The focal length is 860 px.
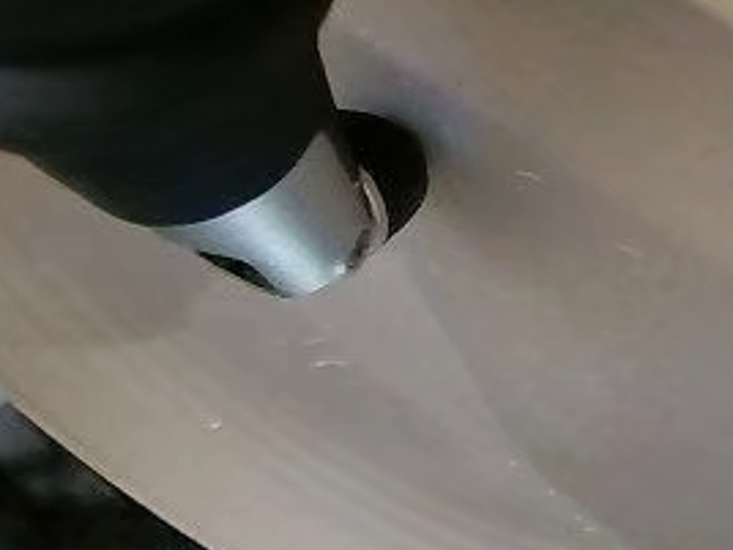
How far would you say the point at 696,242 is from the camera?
0.348 ft

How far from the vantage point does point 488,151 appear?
118 mm

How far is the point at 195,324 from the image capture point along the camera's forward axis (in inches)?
8.03

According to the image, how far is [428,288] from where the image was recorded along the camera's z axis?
0.523 ft

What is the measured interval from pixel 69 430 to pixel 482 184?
15.0cm

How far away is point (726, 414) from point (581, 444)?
40 millimetres

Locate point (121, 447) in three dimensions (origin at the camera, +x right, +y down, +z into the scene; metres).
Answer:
(-0.062, 0.044, 0.234)

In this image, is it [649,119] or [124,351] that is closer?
[649,119]

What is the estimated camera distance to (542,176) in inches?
4.58

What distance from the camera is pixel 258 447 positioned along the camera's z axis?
230 mm

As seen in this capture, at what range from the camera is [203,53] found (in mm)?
68

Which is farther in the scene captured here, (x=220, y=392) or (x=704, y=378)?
(x=220, y=392)

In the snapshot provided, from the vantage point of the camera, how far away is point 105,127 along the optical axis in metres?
0.070

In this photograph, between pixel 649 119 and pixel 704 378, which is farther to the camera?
pixel 704 378

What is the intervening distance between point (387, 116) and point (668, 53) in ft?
0.172

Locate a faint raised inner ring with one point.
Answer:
[575, 504]

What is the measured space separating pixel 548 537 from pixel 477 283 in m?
0.086

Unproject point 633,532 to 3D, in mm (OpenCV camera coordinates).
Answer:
(58, 56, 184)
